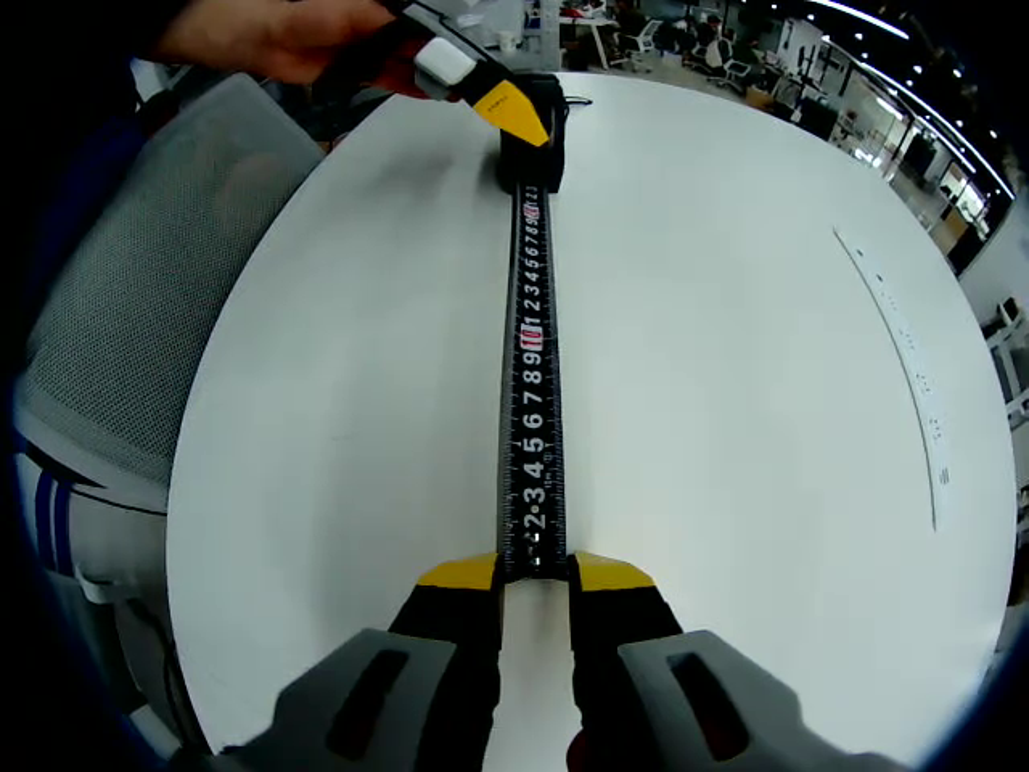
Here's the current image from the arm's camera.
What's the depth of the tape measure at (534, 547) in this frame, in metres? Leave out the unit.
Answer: 0.113
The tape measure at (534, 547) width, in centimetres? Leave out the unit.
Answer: 2.3
